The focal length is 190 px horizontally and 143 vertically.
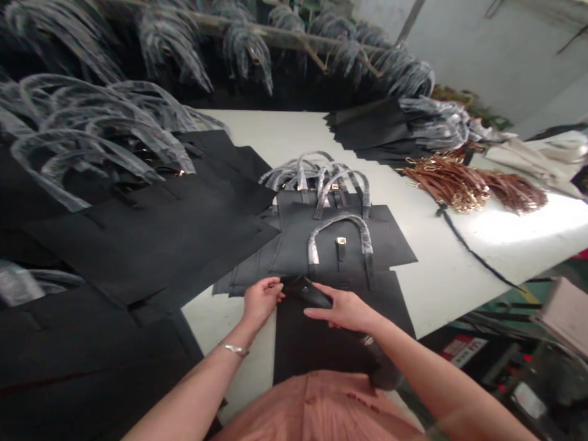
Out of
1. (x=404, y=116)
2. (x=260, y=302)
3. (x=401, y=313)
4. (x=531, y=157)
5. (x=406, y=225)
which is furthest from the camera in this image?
(x=531, y=157)

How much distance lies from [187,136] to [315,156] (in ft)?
1.357

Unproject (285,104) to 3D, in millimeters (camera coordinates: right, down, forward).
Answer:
(-40, -929, 1207)

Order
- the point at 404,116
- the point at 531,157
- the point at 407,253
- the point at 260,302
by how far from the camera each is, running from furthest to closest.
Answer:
the point at 531,157
the point at 404,116
the point at 407,253
the point at 260,302

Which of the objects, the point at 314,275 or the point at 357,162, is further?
the point at 357,162

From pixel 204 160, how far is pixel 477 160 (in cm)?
131.8

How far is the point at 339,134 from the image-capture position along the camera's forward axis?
869mm

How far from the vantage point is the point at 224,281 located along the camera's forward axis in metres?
0.484

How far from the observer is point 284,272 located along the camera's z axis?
1.634 feet

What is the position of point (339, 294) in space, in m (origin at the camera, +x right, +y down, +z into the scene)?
(0.085, 0.183, 0.345)

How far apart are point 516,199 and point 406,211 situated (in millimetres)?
592

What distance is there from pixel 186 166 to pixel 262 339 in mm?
598

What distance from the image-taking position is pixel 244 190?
616mm

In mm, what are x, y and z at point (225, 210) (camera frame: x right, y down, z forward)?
(-180, -35, 569)

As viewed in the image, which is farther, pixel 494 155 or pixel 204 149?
pixel 494 155

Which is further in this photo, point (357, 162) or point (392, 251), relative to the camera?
point (357, 162)

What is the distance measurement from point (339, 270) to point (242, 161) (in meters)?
0.554

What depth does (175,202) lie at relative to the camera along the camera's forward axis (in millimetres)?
549

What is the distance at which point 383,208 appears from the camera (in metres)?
0.643

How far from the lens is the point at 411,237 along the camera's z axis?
58.0cm

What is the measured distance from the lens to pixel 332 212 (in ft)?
1.987

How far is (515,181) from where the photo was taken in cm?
77.5

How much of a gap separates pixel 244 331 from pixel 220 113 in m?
0.981
